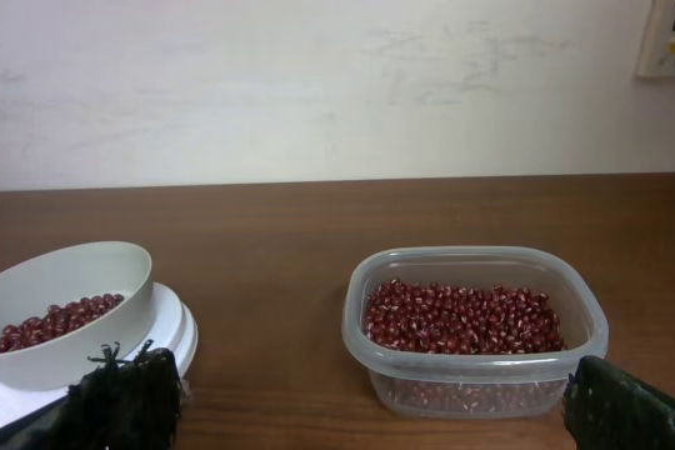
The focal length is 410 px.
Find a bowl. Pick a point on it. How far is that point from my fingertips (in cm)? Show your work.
Where the fingertips would meet: at (378, 373), depth ≈ 9.5 cm
Bowl: at (441, 386), depth ≈ 23.9 cm
Forward = object depth - fingertip depth = 23.9 - 9.5 = 14.4 cm
Right of the fingertips ≈ 3.7 cm
Down from the fingertips ≈ 6.1 cm
Total distance = sqrt(forward^2 + right^2 + down^2) = sqrt(14.4^2 + 3.7^2 + 6.1^2) = 16.1 cm
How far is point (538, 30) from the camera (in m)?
0.516
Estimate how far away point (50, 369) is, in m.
0.240
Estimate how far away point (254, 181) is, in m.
0.639
